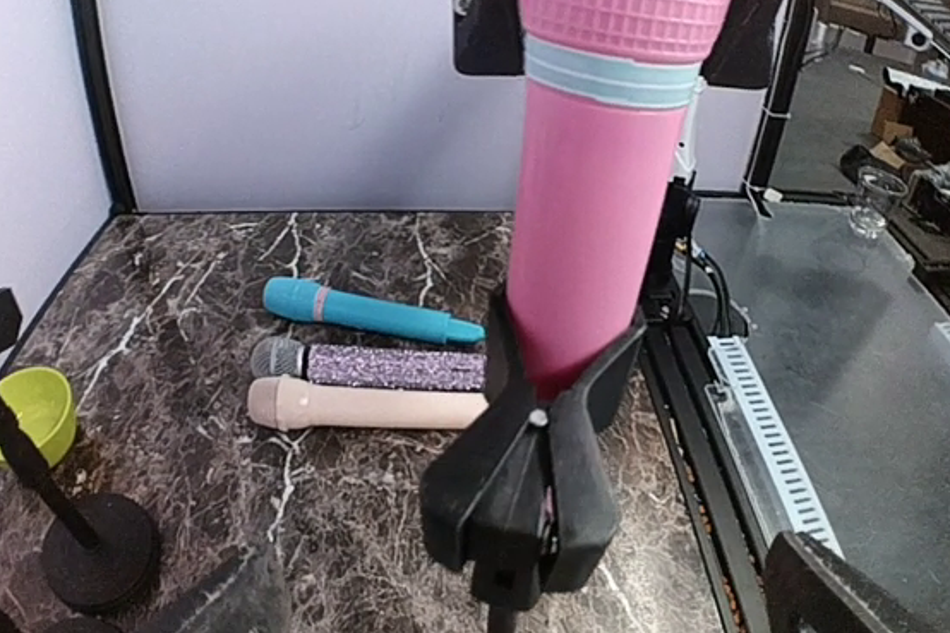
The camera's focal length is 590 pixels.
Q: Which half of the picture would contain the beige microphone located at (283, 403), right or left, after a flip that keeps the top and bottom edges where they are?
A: right
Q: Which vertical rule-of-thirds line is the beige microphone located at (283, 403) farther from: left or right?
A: right
